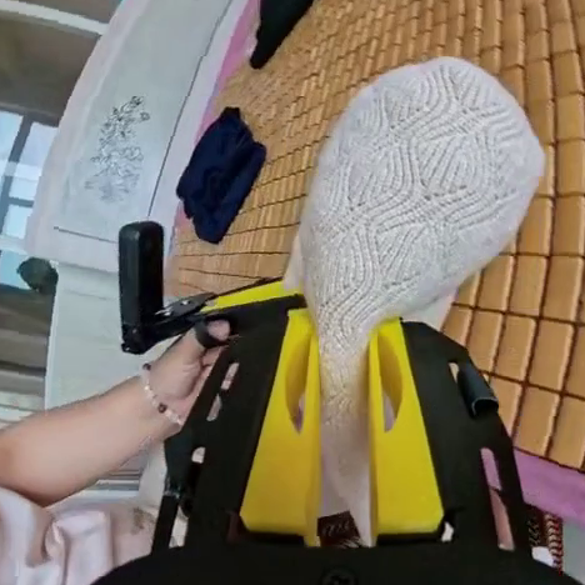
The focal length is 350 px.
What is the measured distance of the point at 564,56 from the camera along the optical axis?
0.170 metres

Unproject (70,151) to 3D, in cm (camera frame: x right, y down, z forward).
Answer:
(-80.1, -49.8, 108.0)

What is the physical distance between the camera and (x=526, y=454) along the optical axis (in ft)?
0.515

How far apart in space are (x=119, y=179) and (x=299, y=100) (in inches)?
34.61

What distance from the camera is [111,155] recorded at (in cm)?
113.5

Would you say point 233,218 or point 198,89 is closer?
point 233,218

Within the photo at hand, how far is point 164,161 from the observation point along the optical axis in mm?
1206

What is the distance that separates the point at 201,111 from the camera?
1233 mm

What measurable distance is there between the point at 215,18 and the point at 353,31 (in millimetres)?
1121

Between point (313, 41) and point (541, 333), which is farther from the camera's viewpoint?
point (313, 41)

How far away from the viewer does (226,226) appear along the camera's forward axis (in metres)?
0.684

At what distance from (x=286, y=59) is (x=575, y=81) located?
25.03 inches

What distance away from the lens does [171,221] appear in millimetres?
1240

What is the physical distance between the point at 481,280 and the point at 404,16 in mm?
368

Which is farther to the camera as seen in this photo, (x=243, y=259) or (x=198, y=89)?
(x=198, y=89)

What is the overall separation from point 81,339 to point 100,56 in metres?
1.068

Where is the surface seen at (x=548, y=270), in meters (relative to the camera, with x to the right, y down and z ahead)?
(0.148, -0.015, 0.170)

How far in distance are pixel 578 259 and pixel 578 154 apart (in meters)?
0.070

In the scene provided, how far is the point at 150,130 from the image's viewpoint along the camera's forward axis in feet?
3.857

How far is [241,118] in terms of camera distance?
819 millimetres

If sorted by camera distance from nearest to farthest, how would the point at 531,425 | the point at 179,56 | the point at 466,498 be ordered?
the point at 466,498, the point at 531,425, the point at 179,56

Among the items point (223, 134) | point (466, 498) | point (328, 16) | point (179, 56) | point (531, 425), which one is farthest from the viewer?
point (179, 56)

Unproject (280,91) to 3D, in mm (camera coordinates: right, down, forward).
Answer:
(-32, -388, 626)
